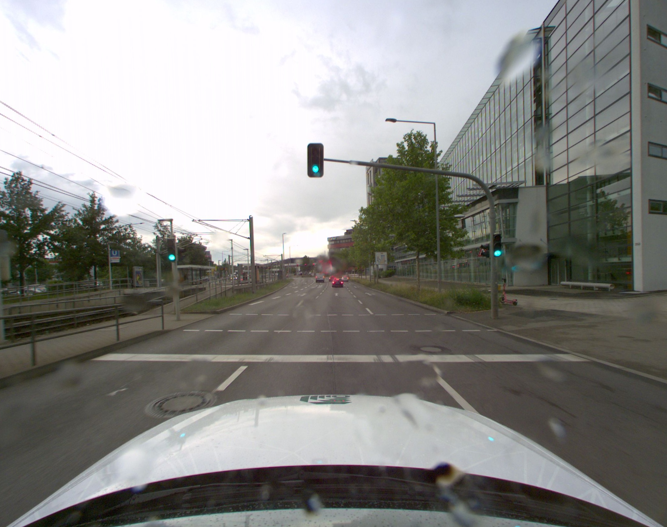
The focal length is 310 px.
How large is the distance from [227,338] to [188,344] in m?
0.99

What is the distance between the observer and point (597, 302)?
1378 centimetres

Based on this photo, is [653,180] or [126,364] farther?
[653,180]

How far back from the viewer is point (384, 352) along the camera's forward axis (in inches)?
251

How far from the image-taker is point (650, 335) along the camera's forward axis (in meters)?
7.17

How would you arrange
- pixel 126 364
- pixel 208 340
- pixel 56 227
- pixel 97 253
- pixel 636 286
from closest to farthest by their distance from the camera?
pixel 126 364
pixel 208 340
pixel 636 286
pixel 56 227
pixel 97 253

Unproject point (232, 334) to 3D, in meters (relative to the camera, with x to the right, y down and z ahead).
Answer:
(-2.89, 1.99, 8.50)

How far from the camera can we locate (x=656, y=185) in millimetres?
19826

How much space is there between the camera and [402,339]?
25.7 ft

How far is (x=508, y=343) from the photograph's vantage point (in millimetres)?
7260

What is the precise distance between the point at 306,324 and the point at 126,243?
47279 millimetres

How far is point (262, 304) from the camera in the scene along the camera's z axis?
18.1 metres

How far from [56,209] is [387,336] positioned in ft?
124

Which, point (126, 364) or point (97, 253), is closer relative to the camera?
point (126, 364)

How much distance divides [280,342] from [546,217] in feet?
97.5

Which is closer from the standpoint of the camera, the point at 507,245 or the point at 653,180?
the point at 653,180

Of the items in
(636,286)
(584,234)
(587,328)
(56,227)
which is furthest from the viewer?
(56,227)

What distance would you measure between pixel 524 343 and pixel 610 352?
146 cm

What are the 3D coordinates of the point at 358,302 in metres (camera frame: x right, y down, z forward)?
(1.61, 2.54, 20.04)

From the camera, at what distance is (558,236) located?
28323 millimetres

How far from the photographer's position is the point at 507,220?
29714 millimetres

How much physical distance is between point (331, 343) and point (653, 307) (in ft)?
39.7

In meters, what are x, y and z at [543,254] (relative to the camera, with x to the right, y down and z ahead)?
(16.86, -0.69, 25.52)
